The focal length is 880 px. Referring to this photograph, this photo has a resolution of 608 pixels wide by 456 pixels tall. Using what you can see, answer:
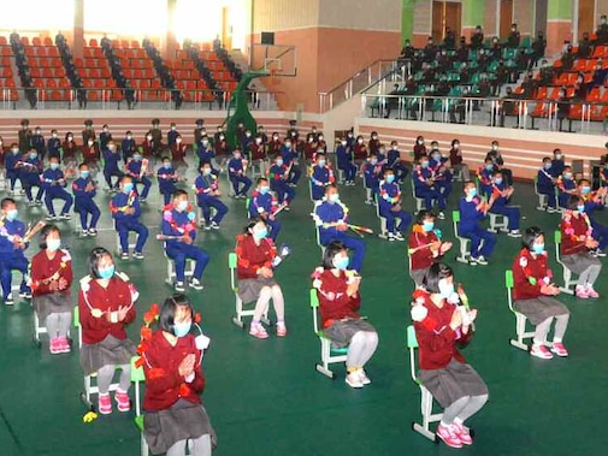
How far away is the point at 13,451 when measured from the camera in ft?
23.4

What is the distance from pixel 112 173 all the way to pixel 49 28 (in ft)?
65.2

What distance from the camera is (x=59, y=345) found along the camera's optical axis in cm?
971

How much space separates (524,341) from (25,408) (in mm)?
5959

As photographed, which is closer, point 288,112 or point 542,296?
point 542,296

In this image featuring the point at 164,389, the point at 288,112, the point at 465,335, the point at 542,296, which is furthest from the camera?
the point at 288,112

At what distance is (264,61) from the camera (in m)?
38.8

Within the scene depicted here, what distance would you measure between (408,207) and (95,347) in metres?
14.5

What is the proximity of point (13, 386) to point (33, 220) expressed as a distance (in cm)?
1044

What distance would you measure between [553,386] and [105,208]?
13.6 m

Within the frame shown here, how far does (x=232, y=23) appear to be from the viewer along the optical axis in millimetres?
43170

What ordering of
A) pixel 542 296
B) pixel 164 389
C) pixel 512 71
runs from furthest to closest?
pixel 512 71
pixel 542 296
pixel 164 389

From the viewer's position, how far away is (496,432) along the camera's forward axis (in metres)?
8.02

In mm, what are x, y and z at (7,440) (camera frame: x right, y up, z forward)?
(-2539, -1832, 7327)

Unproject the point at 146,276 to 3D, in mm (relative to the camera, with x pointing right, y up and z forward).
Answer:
(-2520, -771, 13839)

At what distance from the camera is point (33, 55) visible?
36495mm

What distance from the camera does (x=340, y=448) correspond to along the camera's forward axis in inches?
297

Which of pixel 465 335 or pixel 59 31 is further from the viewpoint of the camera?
pixel 59 31

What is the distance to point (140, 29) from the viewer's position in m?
41.8

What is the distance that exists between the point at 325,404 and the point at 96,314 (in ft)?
7.87

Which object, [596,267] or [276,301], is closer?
[276,301]

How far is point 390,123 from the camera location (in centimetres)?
3247

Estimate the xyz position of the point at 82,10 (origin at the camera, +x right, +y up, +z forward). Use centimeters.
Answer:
(-970, 956, 3769)
